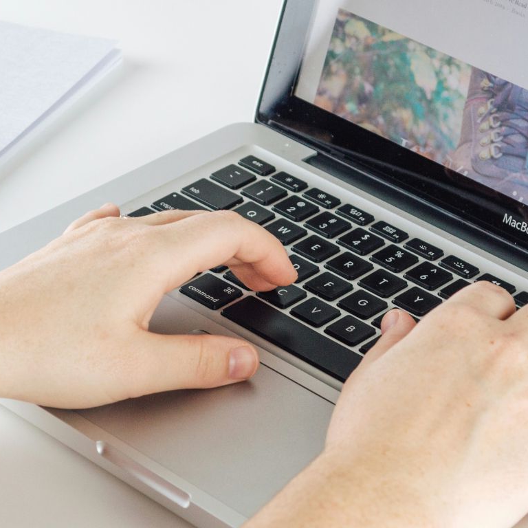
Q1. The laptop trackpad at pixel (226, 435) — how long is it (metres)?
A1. 0.101 metres

